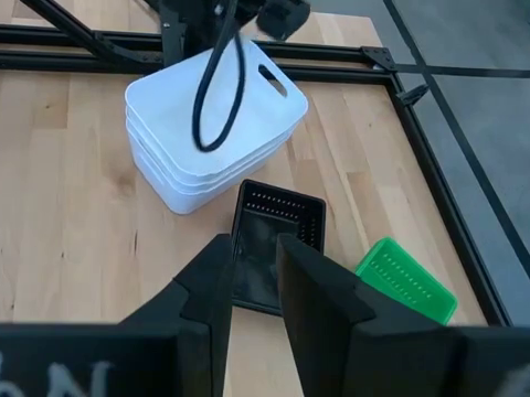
Q1. Q: lateral offset of the black basket at column 276, row 211 from the end effector's fingertips. Roughly is fine.
A1. 8 cm to the right

Q2. Work out how far the black basket at column 276, row 211 is from the camera's viewpoint. Roughly is fine.
A2. approximately 49 cm

